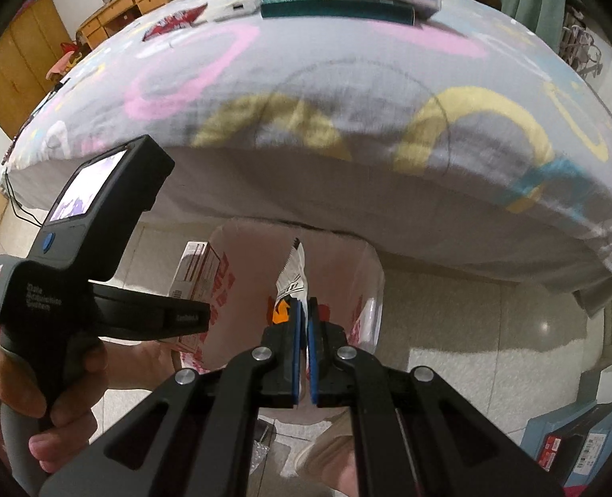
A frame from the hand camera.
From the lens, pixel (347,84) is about ten centimetres away.
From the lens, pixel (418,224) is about nineteen centimetres away.
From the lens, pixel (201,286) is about twenty centimetres away.
